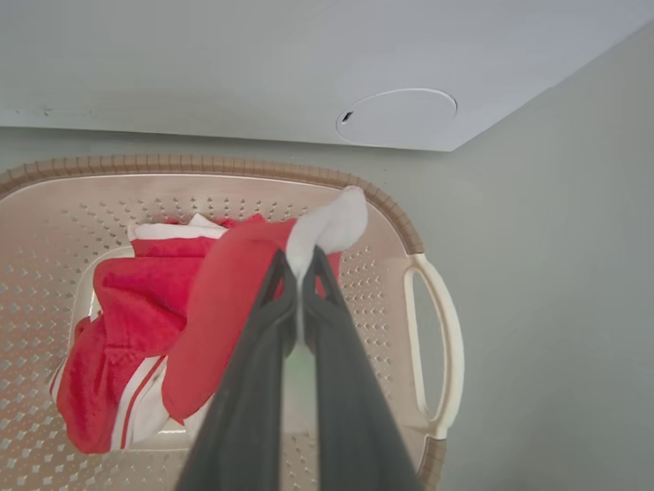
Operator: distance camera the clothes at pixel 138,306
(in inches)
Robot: 10.1
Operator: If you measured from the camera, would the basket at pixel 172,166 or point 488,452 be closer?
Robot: basket at pixel 172,166
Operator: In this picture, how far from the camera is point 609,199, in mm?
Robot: 525
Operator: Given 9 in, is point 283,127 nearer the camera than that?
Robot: no
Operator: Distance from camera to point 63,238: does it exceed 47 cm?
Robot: no
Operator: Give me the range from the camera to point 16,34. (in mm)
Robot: 198
